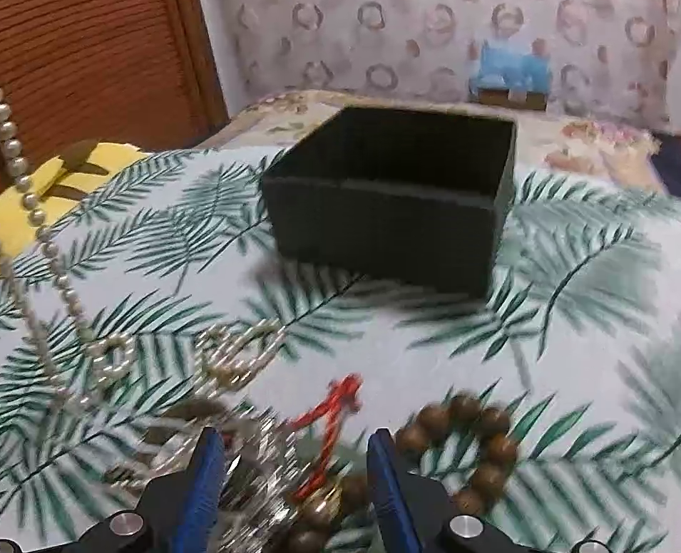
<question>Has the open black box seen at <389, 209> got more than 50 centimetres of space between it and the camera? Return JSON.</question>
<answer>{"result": false}</answer>
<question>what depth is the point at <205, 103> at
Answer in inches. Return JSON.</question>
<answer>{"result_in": 53.8}</answer>
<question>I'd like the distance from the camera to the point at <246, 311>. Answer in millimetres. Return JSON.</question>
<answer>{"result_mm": 237}</answer>
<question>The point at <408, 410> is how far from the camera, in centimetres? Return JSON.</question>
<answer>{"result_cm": 17.7}</answer>
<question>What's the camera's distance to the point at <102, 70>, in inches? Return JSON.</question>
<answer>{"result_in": 36.5}</answer>
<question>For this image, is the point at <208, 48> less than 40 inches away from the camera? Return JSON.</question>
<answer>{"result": false}</answer>
